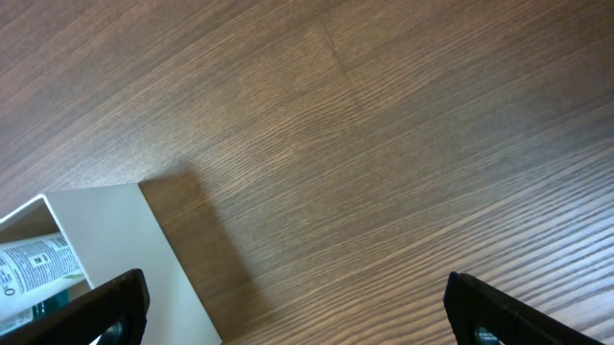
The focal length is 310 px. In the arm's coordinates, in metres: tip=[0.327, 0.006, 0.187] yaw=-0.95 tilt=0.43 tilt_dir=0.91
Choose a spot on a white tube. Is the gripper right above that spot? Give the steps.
White tube: at (41, 271)
Where the gripper would land: (333, 204)
Offset right in the image ≈ -0.225 m
Offset up in the image ≈ -0.048 m
Image right, in the arm's axes = (cos(yaw), sin(yaw)) = (cos(-0.95), sin(-0.95)) = (0.582, -0.813)
Image up, in the arm's axes = (-sin(yaw), cos(yaw)) = (0.813, 0.582)
Move = offset right × image right + offset up × image up = -0.225 × (0.582, -0.813) + (-0.048) × (0.813, 0.582) = (-0.170, 0.155) m
Target = tip + move = (0.327, 0.006) + (-0.170, 0.155) = (0.157, 0.161) m
Distance to move = √((-0.170)² + 0.155²) = 0.230 m
Lined up (within 0.02 m)? 0.230 ≥ 0.02, so no
